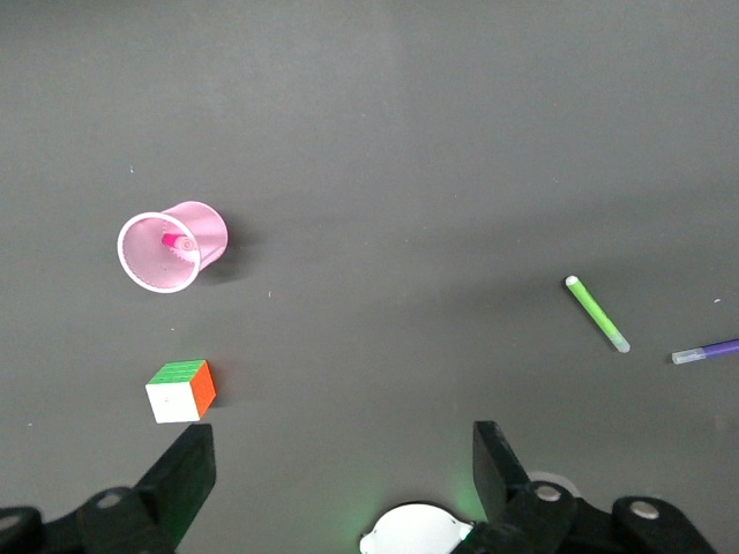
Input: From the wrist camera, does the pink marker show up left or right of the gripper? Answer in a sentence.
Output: It's left for the pink marker.
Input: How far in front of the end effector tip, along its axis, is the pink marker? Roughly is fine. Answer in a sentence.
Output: That'd be 33cm.
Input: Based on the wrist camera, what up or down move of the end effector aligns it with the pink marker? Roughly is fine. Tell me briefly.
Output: Around 8cm up, I think.
